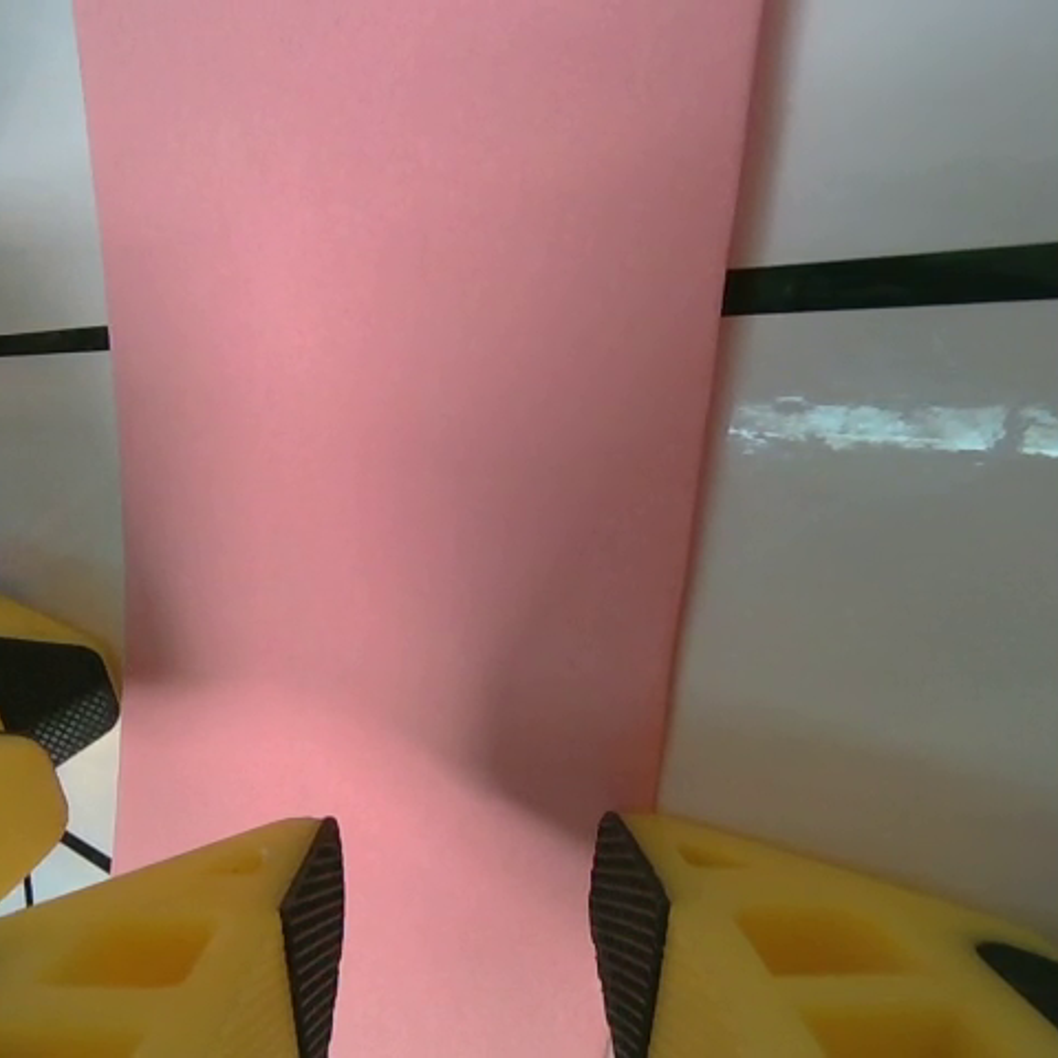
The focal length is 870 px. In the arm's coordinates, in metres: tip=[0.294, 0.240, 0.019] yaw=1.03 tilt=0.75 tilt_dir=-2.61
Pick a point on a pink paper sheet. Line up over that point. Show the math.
Pink paper sheet: pixel (415, 236)
Where the gripper would land: (528, 825)
Offset right in the picture ≈ -0.012 m
Offset up in the picture ≈ 0.067 m
Picture right, in the arm's axes = (cos(yaw), sin(yaw)) = (cos(1.03), sin(1.03)) = (0.515, 0.857)
Picture up, in the arm's axes = (-sin(yaw), cos(yaw)) = (-0.857, 0.515)
Move = offset right × picture right + offset up × picture up = -0.012 × (0.515, 0.857) + 0.067 × (-0.857, 0.515) = (-0.064, 0.024) m
Target = tip + move = (0.294, 0.240) + (-0.064, 0.024) = (0.230, 0.264) m
Length of the move = √((-0.064)² + 0.024²) = 0.068 m
Lined up to begin with (within 0.02 m)? 0.068 ≥ 0.02, so no
